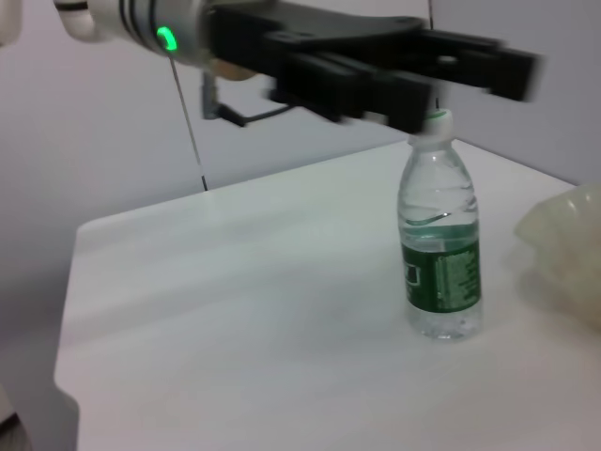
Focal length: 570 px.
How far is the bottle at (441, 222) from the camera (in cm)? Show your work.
Physical size ≈ 5.8 cm
Opposite edges: (398, 224), (478, 221)
Apparent size = √((478 - 398)² + (224 - 221)²) = 80 px
Distance from the camera = focal length × physical size / apparent size = 570 × 5.8 / 80 = 41.3 cm
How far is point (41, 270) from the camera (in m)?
0.87
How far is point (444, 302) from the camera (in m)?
0.44
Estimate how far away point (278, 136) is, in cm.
90.8
